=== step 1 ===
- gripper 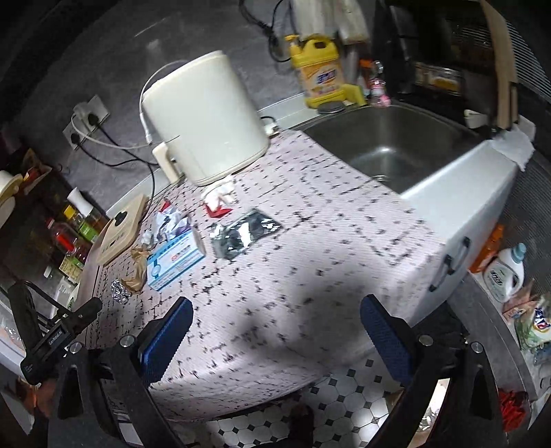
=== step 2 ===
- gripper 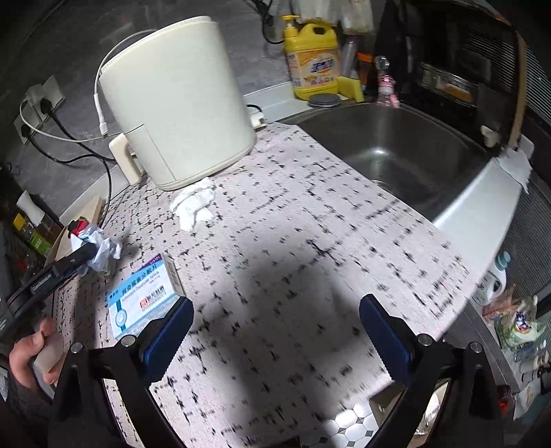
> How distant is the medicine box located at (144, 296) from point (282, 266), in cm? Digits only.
16
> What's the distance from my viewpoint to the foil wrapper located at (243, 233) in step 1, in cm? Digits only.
31
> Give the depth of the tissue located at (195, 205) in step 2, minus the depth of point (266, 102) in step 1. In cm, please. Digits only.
-29
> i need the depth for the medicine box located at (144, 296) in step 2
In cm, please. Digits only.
20
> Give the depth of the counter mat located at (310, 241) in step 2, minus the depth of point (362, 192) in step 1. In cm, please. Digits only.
-5
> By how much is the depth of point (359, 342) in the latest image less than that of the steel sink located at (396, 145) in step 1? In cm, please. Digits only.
36
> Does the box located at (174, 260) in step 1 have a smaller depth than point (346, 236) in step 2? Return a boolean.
false
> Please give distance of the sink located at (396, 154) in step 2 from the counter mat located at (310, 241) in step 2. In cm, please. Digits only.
45
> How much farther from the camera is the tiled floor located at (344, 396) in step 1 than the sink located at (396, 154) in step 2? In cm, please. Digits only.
29
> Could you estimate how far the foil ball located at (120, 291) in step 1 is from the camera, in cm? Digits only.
30
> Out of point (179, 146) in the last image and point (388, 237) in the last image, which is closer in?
point (388, 237) in the last image
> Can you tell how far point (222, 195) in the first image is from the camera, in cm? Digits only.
38
